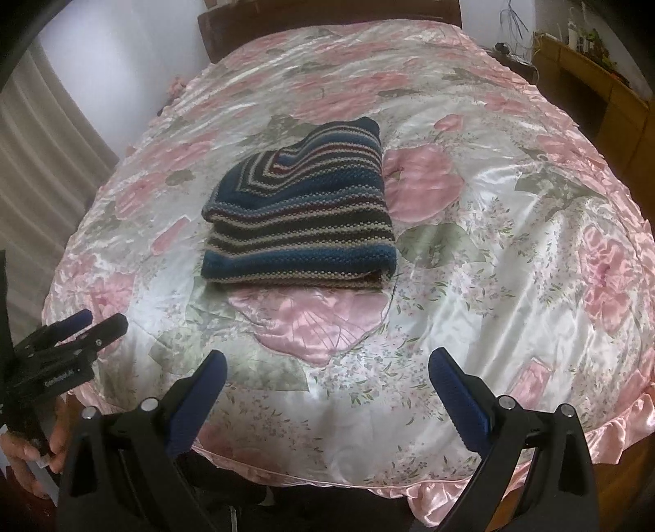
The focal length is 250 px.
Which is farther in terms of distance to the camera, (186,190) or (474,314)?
(186,190)

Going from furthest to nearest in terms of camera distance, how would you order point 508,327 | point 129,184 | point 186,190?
point 129,184
point 186,190
point 508,327

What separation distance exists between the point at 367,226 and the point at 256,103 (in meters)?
0.726

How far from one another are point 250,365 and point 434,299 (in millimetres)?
221

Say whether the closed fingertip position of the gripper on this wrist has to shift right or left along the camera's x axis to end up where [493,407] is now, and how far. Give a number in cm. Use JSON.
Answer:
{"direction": "right", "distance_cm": 5.3}

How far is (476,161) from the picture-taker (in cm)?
32.5

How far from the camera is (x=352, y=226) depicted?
0.277m

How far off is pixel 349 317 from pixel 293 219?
0.456 feet

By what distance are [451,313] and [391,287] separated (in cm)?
7.4

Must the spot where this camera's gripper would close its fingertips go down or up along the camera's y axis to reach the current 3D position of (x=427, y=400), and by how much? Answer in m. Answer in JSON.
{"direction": "down", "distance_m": 0.083}

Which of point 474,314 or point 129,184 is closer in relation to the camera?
point 474,314

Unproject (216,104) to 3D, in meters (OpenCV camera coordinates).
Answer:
(-0.436, -0.694, 0.757)

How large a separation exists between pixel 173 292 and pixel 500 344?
1.471 feet

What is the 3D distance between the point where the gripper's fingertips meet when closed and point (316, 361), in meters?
0.143

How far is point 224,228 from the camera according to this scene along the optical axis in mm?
315

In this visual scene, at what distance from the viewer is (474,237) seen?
0.273 m

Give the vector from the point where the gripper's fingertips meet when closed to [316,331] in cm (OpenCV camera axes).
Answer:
(-1.2, 2.1, 14.6)

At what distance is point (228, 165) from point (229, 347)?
42.4 cm

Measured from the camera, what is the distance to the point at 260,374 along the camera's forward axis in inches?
10.59

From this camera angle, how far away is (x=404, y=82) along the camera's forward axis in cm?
54.4

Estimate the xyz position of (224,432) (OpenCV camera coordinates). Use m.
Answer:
(-0.123, 0.186, 0.246)

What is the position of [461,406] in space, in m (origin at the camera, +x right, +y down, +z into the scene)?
(0.049, 0.046, 0.073)

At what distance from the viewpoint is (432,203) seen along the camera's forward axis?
0.309 meters

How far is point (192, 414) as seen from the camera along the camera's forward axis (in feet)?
0.234

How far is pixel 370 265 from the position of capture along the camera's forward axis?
26.0 cm

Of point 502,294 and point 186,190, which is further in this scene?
point 186,190

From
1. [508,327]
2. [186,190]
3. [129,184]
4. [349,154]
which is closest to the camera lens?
[508,327]
